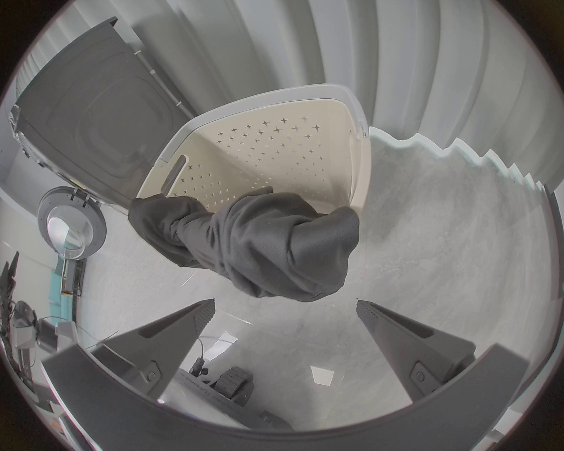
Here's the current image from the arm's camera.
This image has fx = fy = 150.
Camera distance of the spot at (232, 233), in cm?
12.5 centimeters.

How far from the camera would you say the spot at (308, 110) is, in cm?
22.9 centimeters.

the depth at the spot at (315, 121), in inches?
9.7 inches.

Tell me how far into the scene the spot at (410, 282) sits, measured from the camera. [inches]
13.0 inches.

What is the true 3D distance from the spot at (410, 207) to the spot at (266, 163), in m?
0.472 meters.

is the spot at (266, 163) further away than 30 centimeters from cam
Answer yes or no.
Yes.

